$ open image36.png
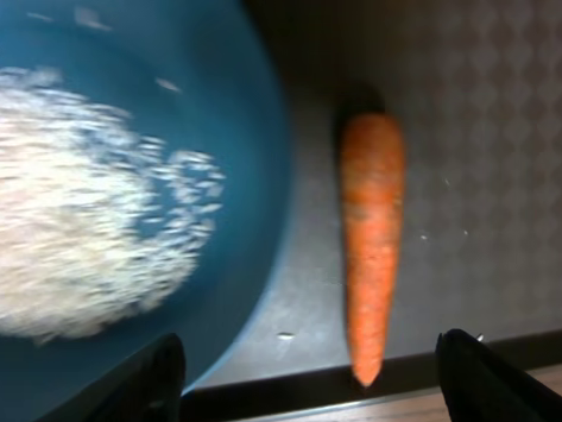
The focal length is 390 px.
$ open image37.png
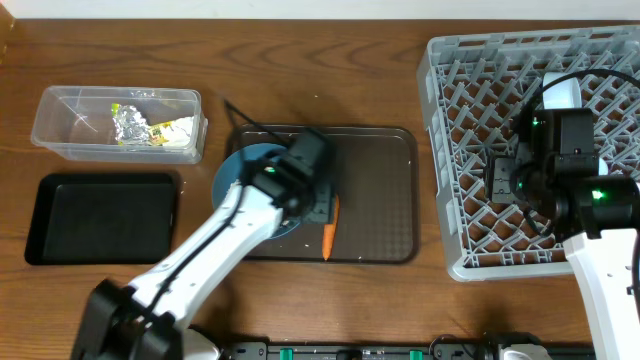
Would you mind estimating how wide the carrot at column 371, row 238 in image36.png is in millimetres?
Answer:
Just about 24mm.
